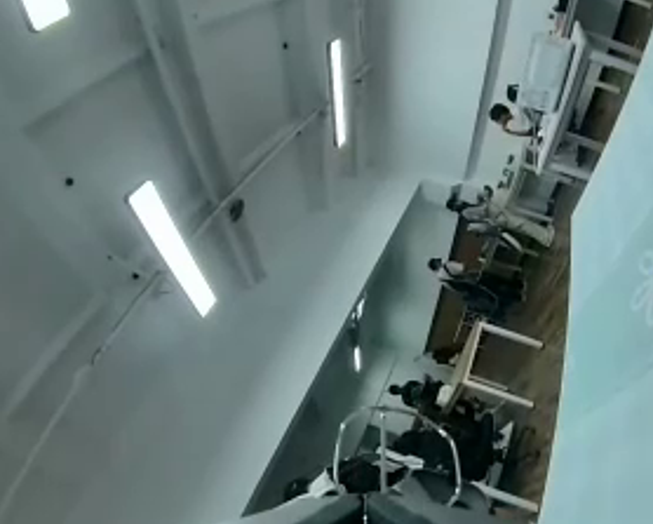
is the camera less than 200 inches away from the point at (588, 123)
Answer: Yes
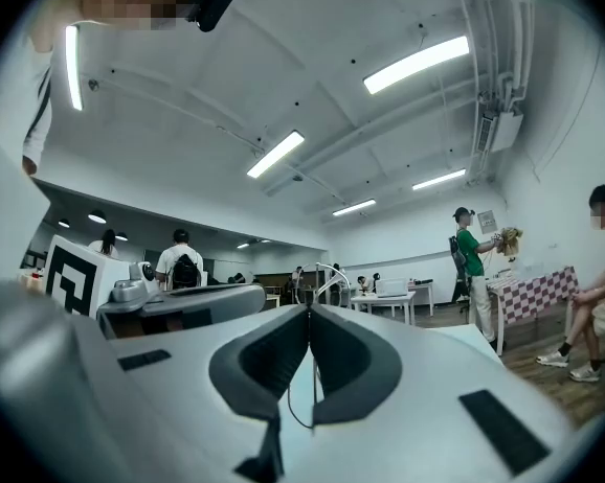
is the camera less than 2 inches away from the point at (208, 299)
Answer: No
